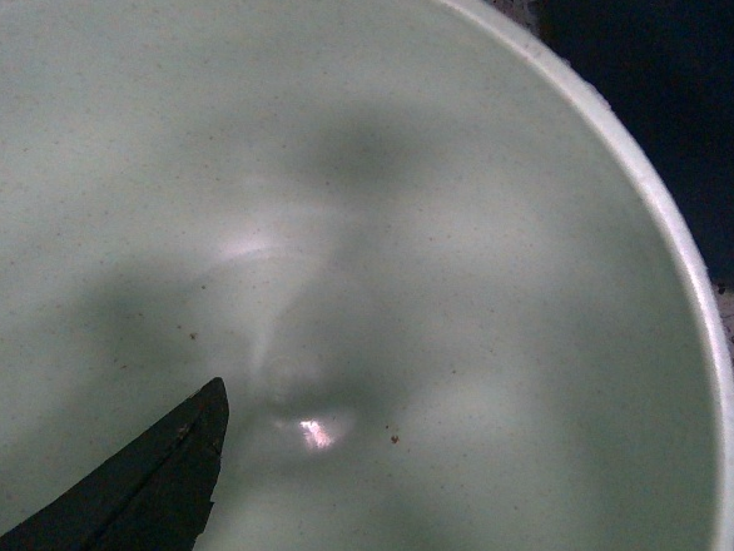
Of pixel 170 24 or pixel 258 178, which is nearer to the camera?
pixel 170 24

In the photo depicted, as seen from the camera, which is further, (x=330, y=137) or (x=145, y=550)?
(x=330, y=137)

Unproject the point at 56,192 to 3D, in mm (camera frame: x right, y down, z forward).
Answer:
(-60, -16, 98)

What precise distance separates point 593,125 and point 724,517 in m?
0.053

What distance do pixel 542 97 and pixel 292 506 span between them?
0.334ft

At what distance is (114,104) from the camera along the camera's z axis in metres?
0.091

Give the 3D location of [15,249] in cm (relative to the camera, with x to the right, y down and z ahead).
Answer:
(-6.8, -0.5, 9.8)

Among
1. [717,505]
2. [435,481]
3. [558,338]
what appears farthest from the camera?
[435,481]

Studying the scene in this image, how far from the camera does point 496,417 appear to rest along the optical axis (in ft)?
0.352

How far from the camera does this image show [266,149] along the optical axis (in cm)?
10.7

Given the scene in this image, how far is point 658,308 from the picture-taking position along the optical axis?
6.5 cm

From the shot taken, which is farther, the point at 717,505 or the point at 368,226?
the point at 368,226

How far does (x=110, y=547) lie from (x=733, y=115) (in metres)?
0.105

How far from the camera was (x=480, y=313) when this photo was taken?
0.356ft

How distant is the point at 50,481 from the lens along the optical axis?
107 mm

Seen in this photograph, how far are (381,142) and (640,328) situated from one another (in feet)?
0.186

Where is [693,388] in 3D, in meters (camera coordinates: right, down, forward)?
(0.042, 0.015, 0.063)

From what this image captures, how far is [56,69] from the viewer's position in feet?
0.270

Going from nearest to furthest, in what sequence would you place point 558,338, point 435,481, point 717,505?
point 717,505
point 558,338
point 435,481

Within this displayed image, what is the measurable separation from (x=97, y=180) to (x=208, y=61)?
0.035m

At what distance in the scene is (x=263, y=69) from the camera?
8.9cm

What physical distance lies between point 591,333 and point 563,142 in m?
0.034

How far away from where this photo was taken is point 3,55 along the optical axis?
7.7 cm
